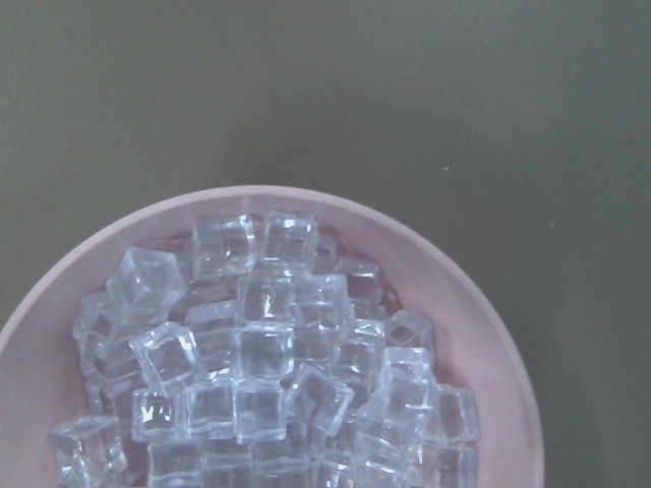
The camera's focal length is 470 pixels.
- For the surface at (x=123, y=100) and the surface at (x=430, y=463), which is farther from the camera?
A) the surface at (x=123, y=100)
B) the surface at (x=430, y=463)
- A)
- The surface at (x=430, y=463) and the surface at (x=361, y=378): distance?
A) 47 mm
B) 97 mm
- A)
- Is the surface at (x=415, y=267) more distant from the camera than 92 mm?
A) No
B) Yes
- B)
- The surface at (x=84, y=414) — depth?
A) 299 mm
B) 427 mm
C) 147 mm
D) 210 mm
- D)
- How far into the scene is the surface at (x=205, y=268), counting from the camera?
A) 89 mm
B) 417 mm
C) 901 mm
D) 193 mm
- D)
